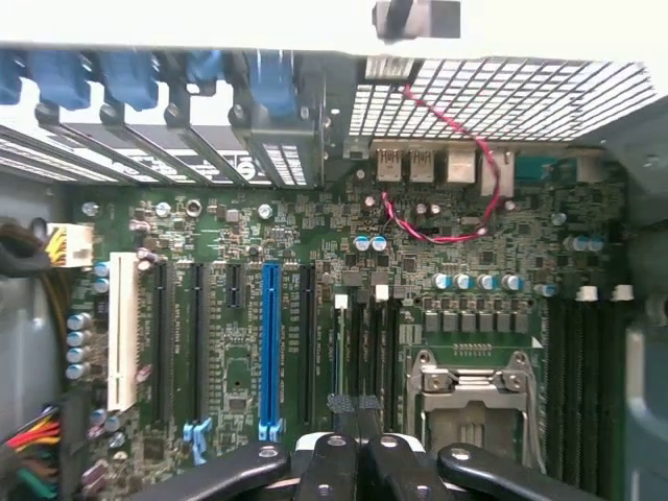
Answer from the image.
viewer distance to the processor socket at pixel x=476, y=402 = 238 mm
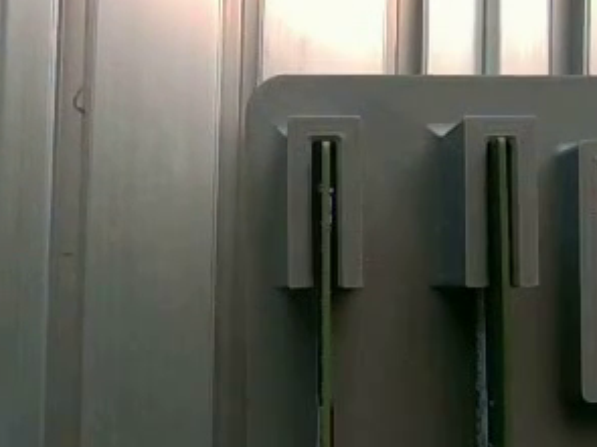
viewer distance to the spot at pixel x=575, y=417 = 184 mm
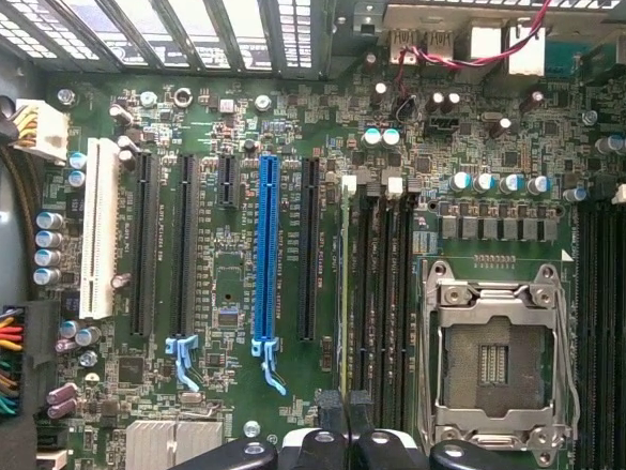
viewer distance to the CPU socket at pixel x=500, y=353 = 213 mm
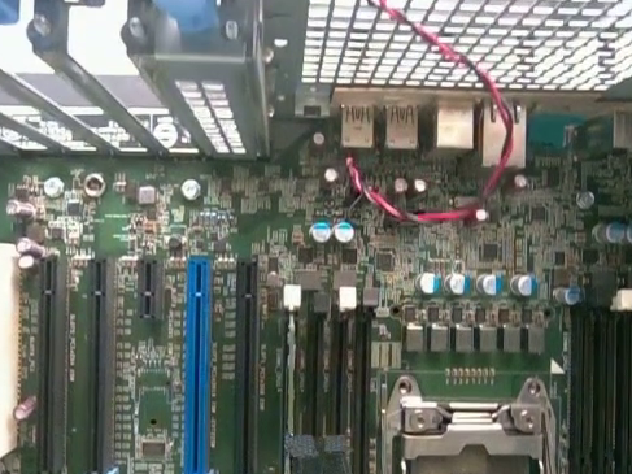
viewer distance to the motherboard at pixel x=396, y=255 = 225 mm
